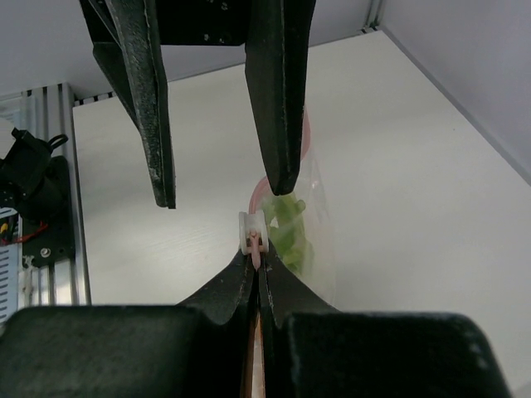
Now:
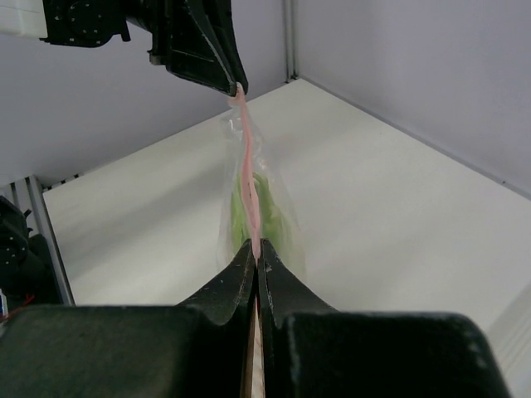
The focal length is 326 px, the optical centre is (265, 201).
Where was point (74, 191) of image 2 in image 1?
[104, 116]
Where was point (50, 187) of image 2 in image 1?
[81, 102]
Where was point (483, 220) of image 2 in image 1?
out of view
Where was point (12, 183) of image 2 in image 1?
[45, 88]
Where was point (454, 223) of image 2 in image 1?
[503, 268]
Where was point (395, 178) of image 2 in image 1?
[454, 193]
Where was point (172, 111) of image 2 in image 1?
hidden
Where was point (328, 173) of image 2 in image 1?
[379, 166]
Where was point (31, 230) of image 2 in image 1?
[55, 149]
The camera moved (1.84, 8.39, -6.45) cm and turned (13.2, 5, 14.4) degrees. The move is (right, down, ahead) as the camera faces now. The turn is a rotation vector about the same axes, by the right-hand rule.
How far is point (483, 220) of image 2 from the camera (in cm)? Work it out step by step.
Match in image 1: out of view, so can't triangulate
Depth ≈ 53.0 cm
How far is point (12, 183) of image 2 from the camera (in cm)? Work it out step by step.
Match in image 1: (45, 88)
Lens distortion: small
Corrected for the turn = (45, 88) rotated by (-13.2, -5, -14.4) degrees = (-4, 224)
Disparity in y = 224 - 183 = 41 px
Pixels from centre = 224 - 201 = 23 px
Depth = (focal length · move down - pixels from centre · move ahead) / disparity = (326 · 8.39 - 23 · (-6.45)) / 41 = (2735.14 - (-148.35)) / 41 = 2883.49 / 41 = 70.3 cm
